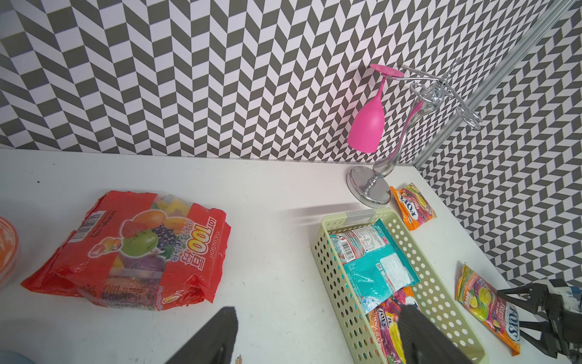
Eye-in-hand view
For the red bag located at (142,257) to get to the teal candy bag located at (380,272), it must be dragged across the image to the right.
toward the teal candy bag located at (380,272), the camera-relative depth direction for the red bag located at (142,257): farther
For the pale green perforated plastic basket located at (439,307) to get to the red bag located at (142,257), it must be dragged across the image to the left.
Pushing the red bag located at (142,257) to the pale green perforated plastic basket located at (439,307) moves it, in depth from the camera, farther
